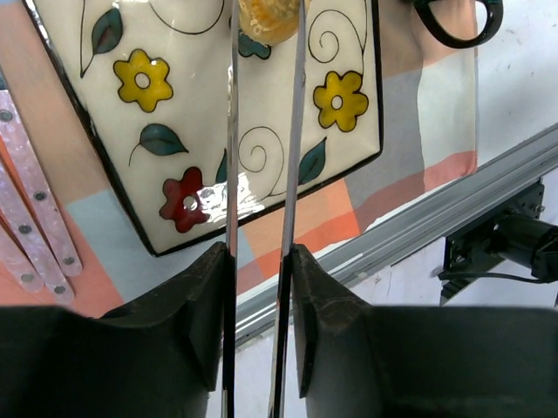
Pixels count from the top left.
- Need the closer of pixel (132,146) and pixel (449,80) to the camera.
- Pixel (132,146)
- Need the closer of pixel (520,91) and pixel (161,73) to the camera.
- Pixel (161,73)
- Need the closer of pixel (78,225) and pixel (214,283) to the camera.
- Pixel (214,283)
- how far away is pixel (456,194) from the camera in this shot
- About 409 mm
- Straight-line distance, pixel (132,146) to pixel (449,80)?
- About 299 mm
